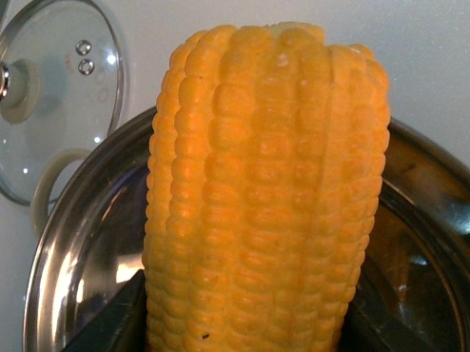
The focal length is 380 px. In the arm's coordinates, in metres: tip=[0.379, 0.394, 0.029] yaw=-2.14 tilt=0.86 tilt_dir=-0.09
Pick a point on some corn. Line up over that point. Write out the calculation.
Corn: at (269, 141)
Where the gripper would land: (237, 285)
Error right in the picture ≈ 0.019 m
Error up in the picture ≈ 0.025 m
Picture right, in the arm's axes = (cos(yaw), sin(yaw)) = (cos(-2.14), sin(-2.14)) = (-0.539, -0.842)
Picture up, in the arm's axes = (-sin(yaw), cos(yaw)) = (0.842, -0.539)
Move = error right · picture right + error up · picture up = 0.019 · (-0.539, -0.842) + 0.025 · (0.842, -0.539) = (0.011, -0.029) m
Goal = tip + move = (0.379, 0.394) + (0.011, -0.029) = (0.390, 0.365) m
Length of the move = √(0.011² + (-0.029)²) = 0.031 m
Already lined up (within 0.02 m)? 0.031 ≥ 0.02, so no
